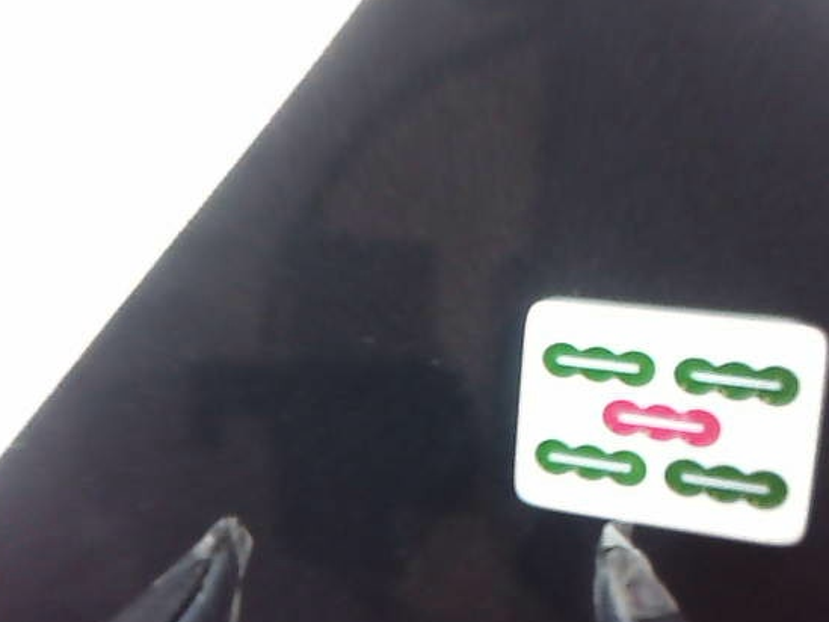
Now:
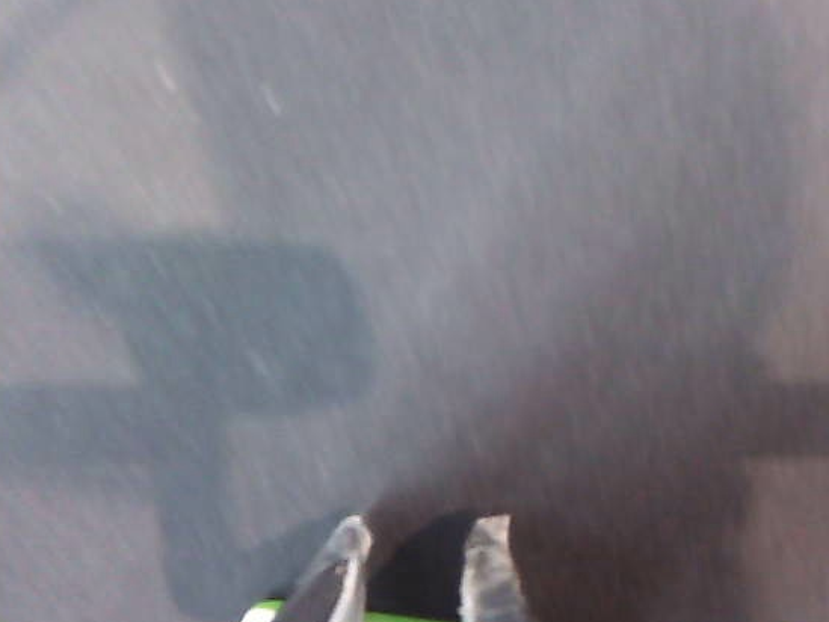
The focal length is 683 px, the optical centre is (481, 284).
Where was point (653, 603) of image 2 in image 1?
out of view
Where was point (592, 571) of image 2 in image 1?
out of view
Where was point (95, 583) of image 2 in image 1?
out of view
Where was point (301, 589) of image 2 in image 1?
on the gripper
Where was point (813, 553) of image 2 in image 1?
out of view
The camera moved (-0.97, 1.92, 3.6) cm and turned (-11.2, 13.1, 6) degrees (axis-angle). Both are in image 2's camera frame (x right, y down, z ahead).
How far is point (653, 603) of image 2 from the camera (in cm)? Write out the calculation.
Same point in image 1: out of view, so can't triangulate
Estimated depth ≈ 11.2 cm
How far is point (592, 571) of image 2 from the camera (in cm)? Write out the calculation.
Same point in image 1: out of view, so can't triangulate
Estimated depth ≈ 11.1 cm
